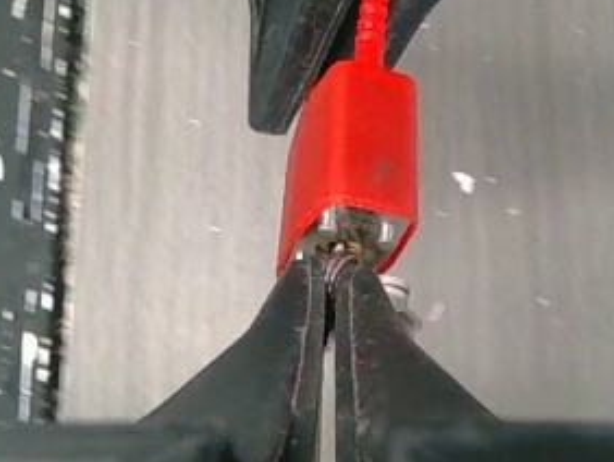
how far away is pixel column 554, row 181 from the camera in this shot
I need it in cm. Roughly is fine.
About 41 centimeters.

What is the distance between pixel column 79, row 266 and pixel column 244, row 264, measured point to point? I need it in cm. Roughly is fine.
About 8 centimeters.

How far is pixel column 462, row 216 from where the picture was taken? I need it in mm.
411 millimeters.

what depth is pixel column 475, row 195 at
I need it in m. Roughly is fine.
The camera is 0.41 meters from pixel column 475, row 195.

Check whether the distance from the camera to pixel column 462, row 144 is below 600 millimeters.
yes

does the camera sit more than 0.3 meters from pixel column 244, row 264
yes

